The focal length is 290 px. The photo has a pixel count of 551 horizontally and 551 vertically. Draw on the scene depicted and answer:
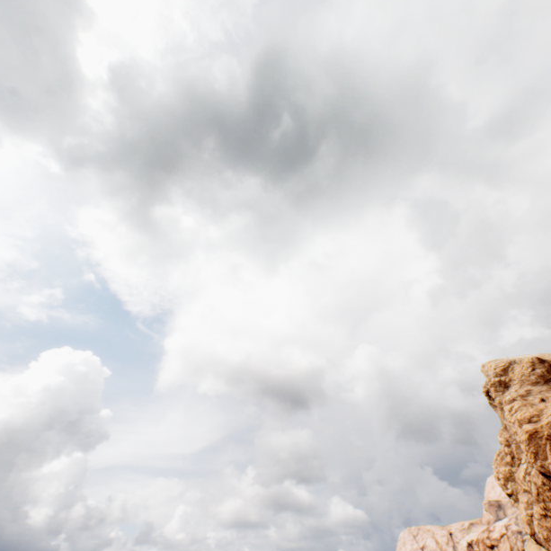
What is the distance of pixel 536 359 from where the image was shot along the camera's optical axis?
1362 inches

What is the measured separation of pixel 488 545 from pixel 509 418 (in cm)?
8145

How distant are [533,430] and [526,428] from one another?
0.59 m

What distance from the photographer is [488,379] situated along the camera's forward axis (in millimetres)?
38174

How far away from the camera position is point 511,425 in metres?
30.5

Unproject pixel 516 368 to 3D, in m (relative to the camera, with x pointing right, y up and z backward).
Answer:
(31.49, -12.02, -36.25)

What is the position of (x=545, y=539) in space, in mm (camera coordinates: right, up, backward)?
(22903, -22184, -23520)

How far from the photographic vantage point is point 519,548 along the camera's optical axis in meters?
71.4

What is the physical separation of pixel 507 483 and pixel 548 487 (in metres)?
6.33

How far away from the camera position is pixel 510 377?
36331 mm

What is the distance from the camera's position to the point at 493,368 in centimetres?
3822

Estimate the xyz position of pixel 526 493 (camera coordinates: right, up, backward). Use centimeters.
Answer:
(2378, -2037, -2627)

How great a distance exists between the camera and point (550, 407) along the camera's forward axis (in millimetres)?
27897

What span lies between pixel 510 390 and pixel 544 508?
14.4m

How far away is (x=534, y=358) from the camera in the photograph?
114 feet

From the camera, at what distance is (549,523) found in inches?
919

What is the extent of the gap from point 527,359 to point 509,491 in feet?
50.6
